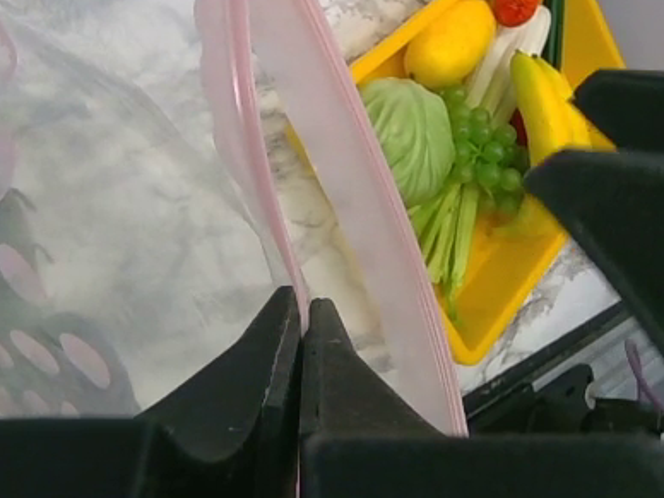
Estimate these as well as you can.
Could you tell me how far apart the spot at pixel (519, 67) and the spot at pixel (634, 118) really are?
37 cm
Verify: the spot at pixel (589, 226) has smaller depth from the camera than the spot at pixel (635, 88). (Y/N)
Y
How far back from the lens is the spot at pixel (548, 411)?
67 cm
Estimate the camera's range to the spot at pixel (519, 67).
55 cm
